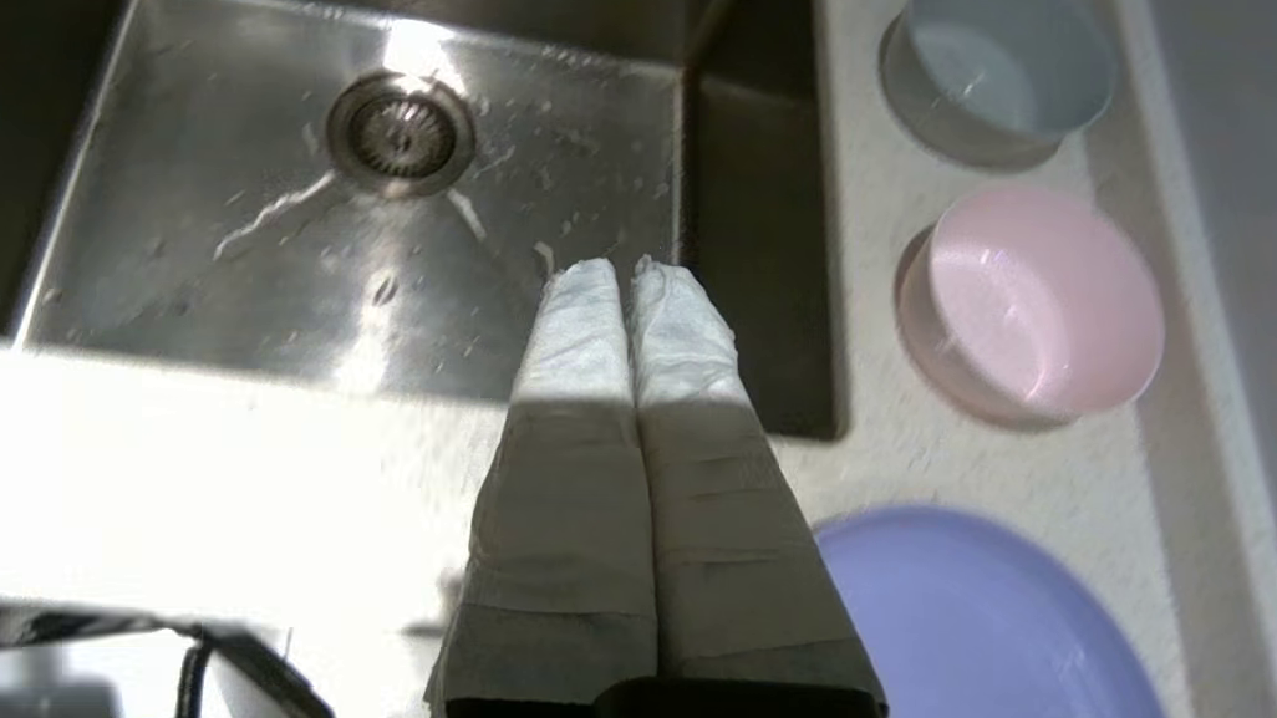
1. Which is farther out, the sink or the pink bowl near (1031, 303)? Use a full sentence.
Between the sink and the pink bowl near (1031, 303), the more distant from the lens is the sink.
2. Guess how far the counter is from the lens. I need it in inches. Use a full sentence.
Seen from the camera, the counter lies at a depth of 17.4 inches.
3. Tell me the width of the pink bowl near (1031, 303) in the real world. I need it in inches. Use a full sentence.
The pink bowl near (1031, 303) is approximately 5.1 inches in width.
